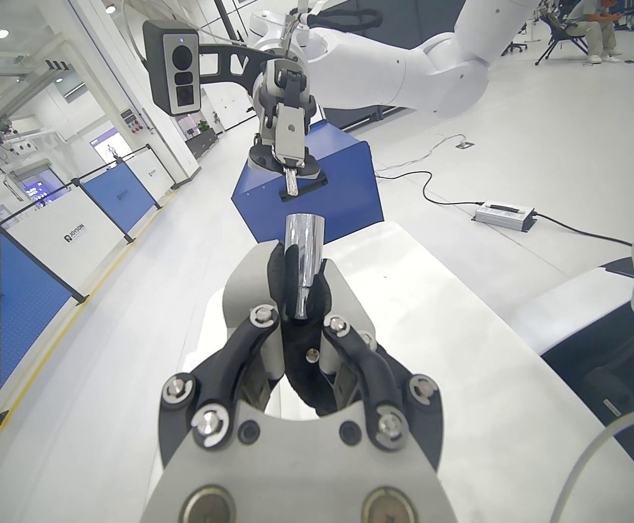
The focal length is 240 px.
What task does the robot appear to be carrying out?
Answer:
Handling a held metal part
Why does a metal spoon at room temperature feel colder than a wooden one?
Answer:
Metal conducts heat away from the hand more quickly than wood does.
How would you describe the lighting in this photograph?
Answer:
Bright and even indoor lighting
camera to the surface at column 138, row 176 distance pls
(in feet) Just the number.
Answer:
15.4
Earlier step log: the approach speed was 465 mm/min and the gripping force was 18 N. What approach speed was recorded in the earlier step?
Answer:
The recorded approach speed was 465 mm/min.
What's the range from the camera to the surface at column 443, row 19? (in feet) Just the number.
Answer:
8.6
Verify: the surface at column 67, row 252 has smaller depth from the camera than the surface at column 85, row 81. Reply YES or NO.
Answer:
YES.
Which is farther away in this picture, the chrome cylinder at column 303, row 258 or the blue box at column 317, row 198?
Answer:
blue box
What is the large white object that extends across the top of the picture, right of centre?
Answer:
A robot arm
